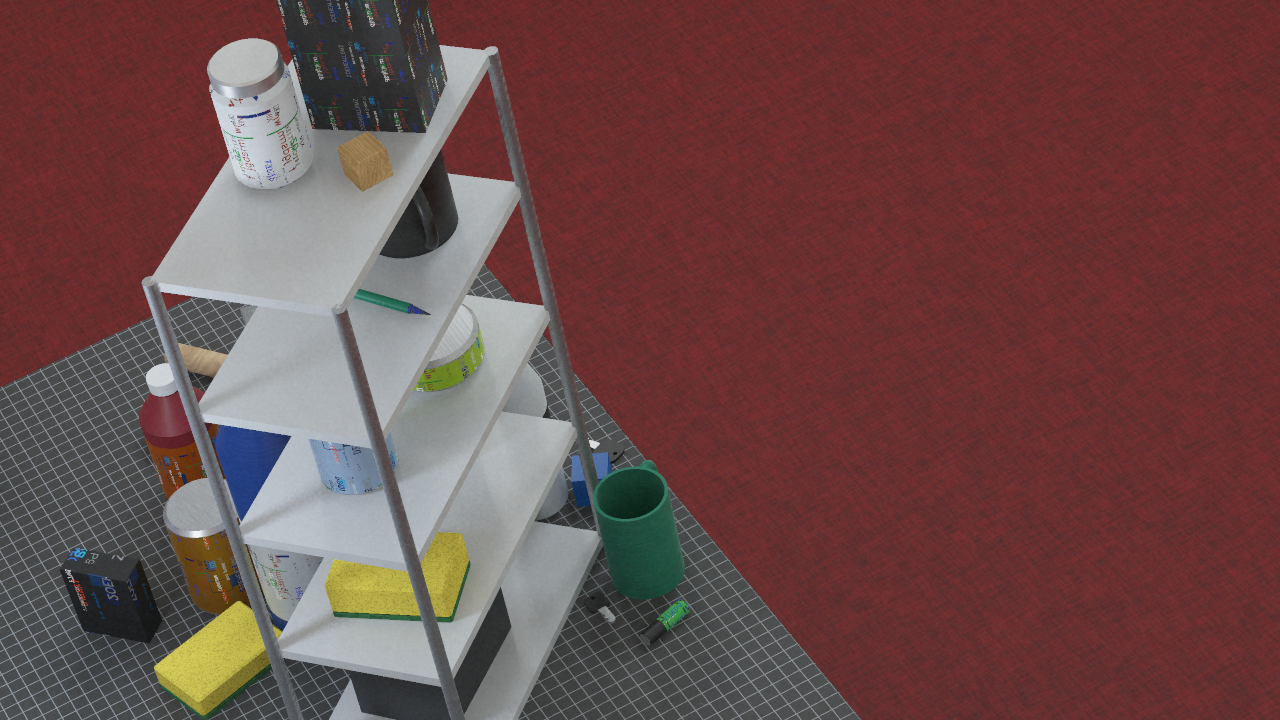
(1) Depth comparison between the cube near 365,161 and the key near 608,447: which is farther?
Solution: The key
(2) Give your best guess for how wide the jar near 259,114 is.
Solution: 0.06m
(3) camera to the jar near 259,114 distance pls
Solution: 2.72m
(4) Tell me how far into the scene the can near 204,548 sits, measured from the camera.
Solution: 3.19m
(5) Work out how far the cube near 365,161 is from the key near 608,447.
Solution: 0.66m
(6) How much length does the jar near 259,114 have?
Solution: 0.12m
